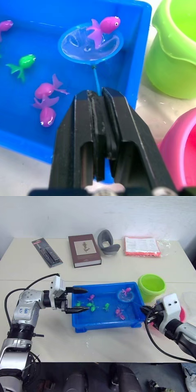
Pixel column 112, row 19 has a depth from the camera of 183 millimetres.
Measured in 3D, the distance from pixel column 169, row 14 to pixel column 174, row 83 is 76 millimetres.
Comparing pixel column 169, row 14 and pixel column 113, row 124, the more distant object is pixel column 169, row 14.
